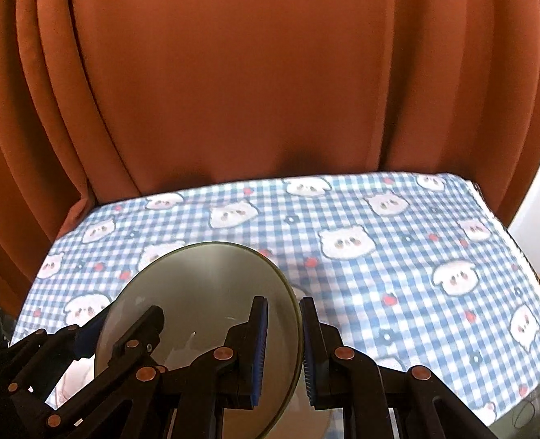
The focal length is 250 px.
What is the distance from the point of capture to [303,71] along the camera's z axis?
416mm

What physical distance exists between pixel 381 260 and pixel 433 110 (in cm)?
40.5

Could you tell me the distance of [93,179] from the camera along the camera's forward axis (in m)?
0.503

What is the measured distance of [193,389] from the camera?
0.183ft

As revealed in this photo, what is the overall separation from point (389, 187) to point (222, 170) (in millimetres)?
398

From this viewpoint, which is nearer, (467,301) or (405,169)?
(467,301)

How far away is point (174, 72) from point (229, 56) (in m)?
0.107

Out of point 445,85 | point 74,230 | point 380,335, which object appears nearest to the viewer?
point 380,335

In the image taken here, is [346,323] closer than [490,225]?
Yes

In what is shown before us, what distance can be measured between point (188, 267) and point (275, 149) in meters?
0.440

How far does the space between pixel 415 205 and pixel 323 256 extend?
27.9 cm

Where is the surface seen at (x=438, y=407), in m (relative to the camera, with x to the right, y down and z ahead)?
(0.048, 0.052, 0.043)

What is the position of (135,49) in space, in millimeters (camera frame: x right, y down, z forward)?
(-256, -328, 342)

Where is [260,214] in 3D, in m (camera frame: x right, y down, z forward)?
(-0.019, -0.011, 0.504)

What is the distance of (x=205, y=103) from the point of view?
44.8 cm

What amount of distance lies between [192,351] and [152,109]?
1.551 ft

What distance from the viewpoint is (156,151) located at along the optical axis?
51.0 centimetres

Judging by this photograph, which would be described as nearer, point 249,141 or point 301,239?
point 301,239

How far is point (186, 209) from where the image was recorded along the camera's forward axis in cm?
53.1

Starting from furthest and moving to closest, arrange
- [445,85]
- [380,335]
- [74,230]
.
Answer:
1. [74,230]
2. [445,85]
3. [380,335]

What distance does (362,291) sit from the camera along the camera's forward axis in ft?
1.151

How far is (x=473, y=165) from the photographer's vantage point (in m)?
0.542

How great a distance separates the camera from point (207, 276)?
0.141m
